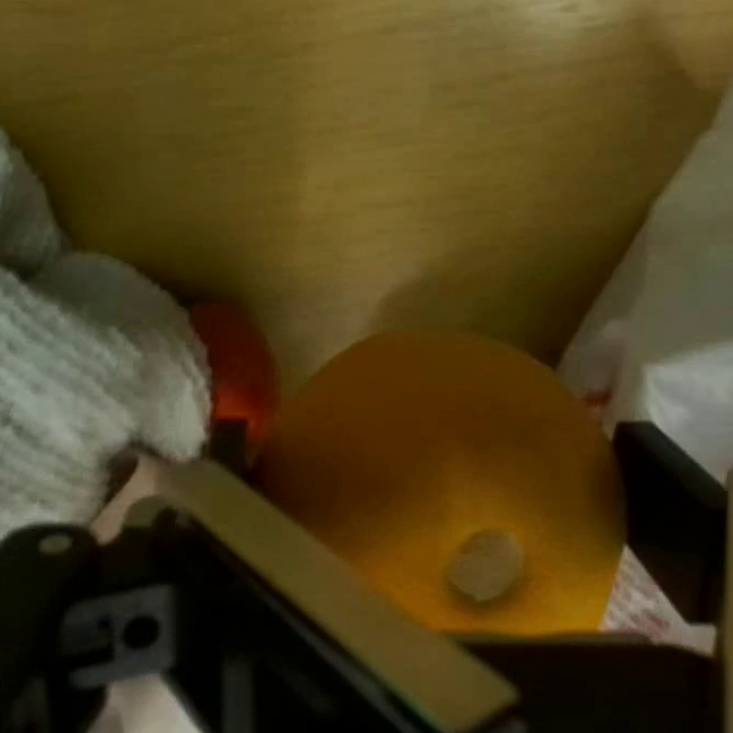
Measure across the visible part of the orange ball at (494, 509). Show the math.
True span ≈ 6.6 cm
Opposite edges: (329, 362), (606, 608)
Apparent span = √((606 - 329)² + (608 - 362)²) = 370 px
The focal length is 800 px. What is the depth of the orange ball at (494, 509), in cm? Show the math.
Depth = focal length × true span / apparent span = 800 × 6.6 / 370 = 14.3 cm
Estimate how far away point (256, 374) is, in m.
0.25
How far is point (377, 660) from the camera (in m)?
0.08
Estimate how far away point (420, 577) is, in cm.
13.2
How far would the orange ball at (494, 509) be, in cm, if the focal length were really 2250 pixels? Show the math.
Depth = focal length × true span / apparent span = 2250 × 6.6 / 370 = 40.1 cm
